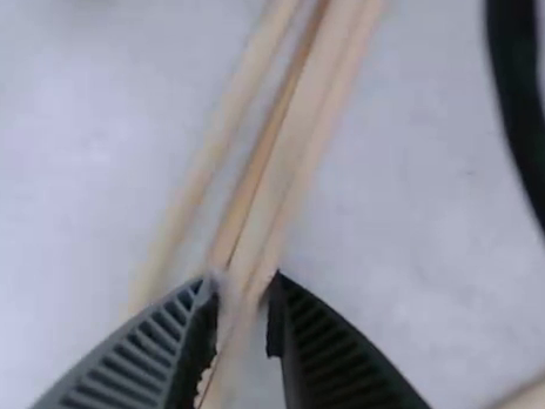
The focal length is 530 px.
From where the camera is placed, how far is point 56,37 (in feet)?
0.435

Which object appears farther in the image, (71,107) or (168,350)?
(71,107)

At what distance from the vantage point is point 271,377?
0.146 m

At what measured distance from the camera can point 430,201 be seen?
134 millimetres

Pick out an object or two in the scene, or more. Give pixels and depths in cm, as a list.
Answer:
- chopsticks (318, 85): 13.1 cm

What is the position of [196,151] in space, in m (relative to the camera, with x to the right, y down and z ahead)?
(-0.020, -0.014, 0.139)

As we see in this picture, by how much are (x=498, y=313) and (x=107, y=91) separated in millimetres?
116

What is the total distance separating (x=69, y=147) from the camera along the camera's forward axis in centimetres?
14.0

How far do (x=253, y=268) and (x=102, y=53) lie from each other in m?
0.067

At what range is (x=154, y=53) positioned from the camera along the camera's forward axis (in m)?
0.133

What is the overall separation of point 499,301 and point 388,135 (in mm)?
51

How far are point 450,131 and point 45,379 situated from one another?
0.136 meters

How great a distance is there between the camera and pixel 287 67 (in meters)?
0.133

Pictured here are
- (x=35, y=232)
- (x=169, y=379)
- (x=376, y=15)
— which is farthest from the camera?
(x=35, y=232)

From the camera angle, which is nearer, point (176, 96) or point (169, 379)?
point (169, 379)

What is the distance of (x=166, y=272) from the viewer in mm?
149

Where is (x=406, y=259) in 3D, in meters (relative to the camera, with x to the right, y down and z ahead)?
(0.035, 0.014, 0.139)

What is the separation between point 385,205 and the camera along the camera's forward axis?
136 mm
